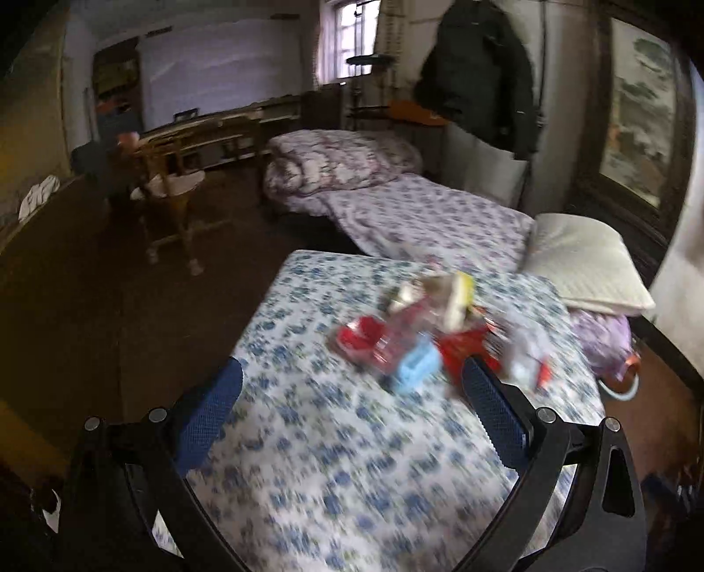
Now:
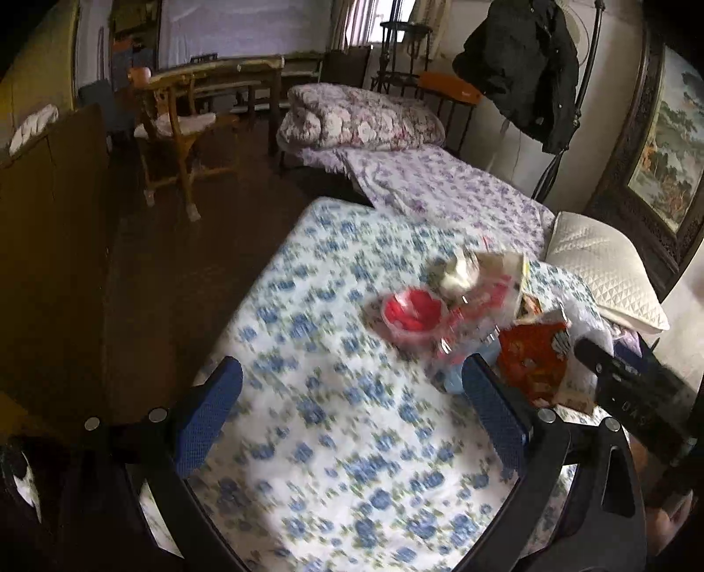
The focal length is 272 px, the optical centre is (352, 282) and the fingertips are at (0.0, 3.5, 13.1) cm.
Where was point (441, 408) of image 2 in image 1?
[391, 408]
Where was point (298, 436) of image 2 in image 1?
[280, 432]
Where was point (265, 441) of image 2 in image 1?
[256, 437]
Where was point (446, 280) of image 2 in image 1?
[394, 305]
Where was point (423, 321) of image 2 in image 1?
[369, 340]
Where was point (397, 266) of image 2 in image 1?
[357, 300]
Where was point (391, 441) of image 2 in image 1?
[349, 433]
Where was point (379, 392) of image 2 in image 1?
[339, 398]
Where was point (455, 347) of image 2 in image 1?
[389, 357]
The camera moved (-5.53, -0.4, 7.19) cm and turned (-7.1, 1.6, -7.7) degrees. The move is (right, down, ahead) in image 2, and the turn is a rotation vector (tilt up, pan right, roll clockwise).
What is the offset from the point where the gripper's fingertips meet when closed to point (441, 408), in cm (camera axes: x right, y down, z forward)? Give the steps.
In image 1: (391, 408)
Lens distortion: too large to triangulate
Depth by eye ≈ 19.4 cm
Right of the camera ≈ 7.1 cm
Down from the camera ≈ 10.3 cm
Offset = (right, down, depth) - fingertips = (7.1, 10.3, 19.4) - (0.0, 3.5, 13.1) = (7.1, 6.8, 6.3) cm
If I closed now, would that point be between the fingertips? no
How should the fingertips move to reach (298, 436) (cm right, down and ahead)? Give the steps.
In image 1: (280, 432)
Lens distortion: too large to triangulate
Depth by eye ≈ 16.7 cm
Right of the camera ≈ -3.8 cm
Down from the camera ≈ 11.0 cm
Offset = (right, down, depth) - fingertips = (-3.8, 11.0, 16.7) - (0.0, 3.5, 13.1) = (-3.8, 7.5, 3.6) cm
If I closed now, would that point be between the fingertips? no
